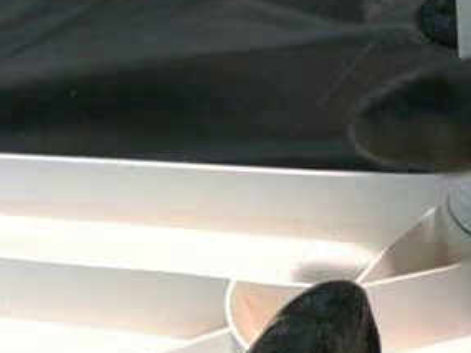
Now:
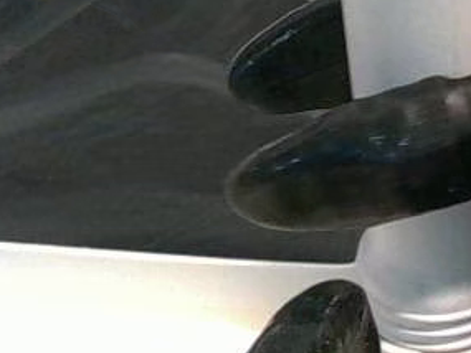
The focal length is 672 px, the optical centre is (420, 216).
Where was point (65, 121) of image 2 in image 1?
[138, 55]
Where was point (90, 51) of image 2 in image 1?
out of view
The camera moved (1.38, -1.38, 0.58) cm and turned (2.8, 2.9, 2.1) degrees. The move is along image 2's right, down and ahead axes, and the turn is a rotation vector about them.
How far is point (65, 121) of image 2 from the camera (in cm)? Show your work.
Same point in image 1: (138, 55)
Lens distortion: too large to triangulate
Depth ≈ 34.8 cm
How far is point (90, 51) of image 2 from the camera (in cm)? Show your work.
Same point in image 1: out of view, so can't triangulate
Depth ≈ 40.8 cm
